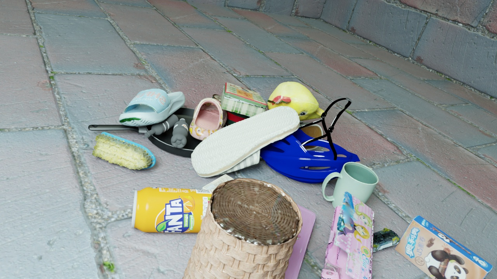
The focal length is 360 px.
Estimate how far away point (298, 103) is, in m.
0.894
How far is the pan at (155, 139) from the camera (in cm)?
91.6
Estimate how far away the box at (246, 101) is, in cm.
97.6
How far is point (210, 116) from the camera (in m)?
0.901
